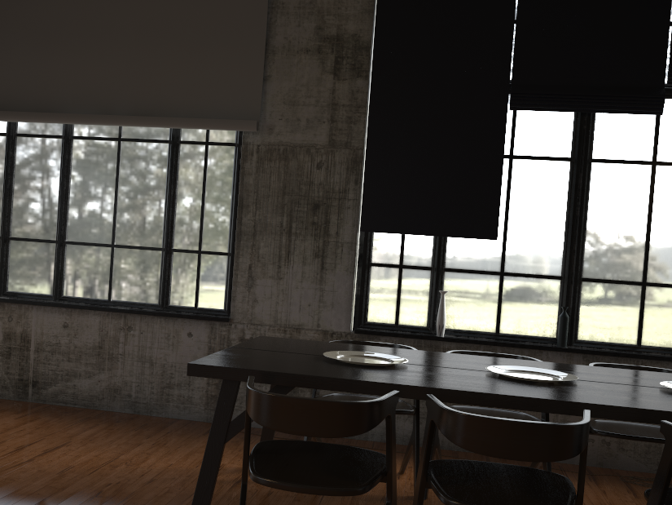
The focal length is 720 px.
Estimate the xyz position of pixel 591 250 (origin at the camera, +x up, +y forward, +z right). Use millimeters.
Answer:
(12, 6377, 2225)

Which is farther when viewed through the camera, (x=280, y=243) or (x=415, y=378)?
(x=280, y=243)

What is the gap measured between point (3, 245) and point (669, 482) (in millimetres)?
6283

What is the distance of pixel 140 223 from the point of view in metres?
6.97

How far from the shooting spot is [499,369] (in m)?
4.43

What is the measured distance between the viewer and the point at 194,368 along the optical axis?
3.83 m

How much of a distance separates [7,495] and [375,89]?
4419mm

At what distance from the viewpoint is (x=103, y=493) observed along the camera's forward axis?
4.55m

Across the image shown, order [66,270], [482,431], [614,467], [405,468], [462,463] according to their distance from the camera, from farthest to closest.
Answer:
[66,270] > [614,467] > [405,468] > [462,463] > [482,431]

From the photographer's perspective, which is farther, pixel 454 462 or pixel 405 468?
pixel 405 468

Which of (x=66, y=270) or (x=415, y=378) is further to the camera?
(x=66, y=270)

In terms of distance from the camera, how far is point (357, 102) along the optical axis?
659 cm

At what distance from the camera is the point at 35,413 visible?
6548 millimetres

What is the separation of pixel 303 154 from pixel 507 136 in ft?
5.99

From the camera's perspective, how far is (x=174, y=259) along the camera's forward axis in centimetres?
691

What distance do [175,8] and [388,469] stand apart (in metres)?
5.01

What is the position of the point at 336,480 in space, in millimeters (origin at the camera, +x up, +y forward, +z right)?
(-1071, 3356, 0)

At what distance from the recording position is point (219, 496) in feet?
15.4

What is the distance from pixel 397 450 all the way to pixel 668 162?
11.1 feet

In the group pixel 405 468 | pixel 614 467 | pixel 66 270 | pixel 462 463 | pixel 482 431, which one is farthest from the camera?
pixel 66 270

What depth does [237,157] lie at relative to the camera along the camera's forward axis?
22.3ft

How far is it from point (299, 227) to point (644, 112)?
311cm

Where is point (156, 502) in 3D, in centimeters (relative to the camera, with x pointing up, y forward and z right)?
(-158, 447, -113)
